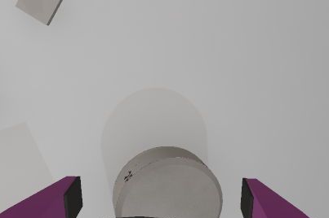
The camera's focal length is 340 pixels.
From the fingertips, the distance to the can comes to 7.1 cm.
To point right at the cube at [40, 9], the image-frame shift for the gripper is up.
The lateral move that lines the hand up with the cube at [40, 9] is 7.5 cm left.
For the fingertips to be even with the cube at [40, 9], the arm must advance 5.8 cm.
